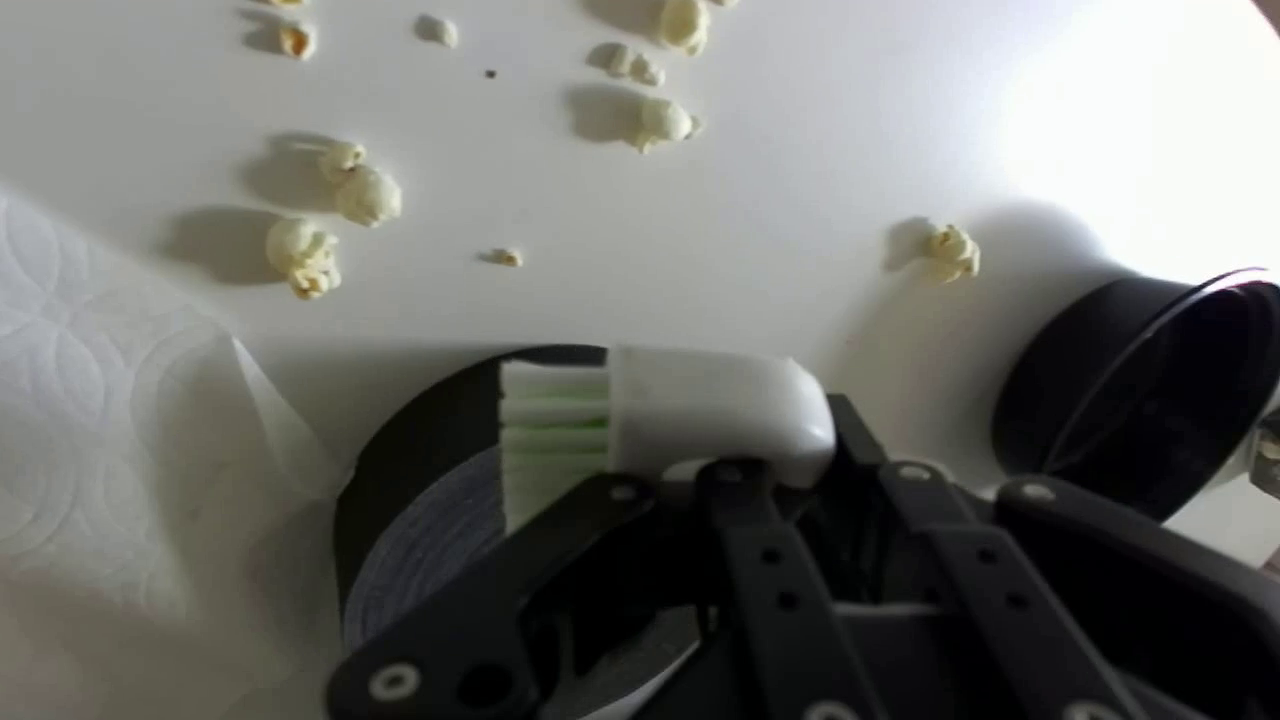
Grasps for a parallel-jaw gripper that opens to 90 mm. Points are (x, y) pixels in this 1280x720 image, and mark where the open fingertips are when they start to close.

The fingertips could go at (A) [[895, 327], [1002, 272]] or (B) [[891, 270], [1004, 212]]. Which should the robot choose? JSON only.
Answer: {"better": "B", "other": "misses"}

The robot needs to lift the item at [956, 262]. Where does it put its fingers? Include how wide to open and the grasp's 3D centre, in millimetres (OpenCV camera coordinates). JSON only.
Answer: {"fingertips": [[913, 260], [983, 236]], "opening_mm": 38, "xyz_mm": [131, -50, 318]}

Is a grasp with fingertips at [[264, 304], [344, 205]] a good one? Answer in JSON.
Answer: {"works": false, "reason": "blocked"}

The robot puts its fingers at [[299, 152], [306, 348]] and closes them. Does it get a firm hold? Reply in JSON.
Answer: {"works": true}

